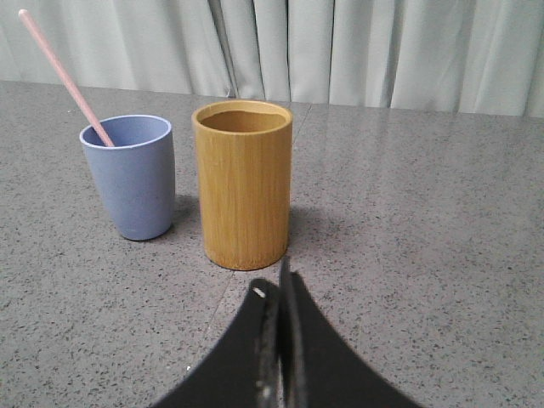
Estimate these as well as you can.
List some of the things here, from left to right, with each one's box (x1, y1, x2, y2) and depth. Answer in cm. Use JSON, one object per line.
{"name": "white curtain", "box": [0, 0, 544, 117], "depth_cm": 68.4}
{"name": "light blue cup", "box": [80, 115, 175, 241], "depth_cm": 36.4}

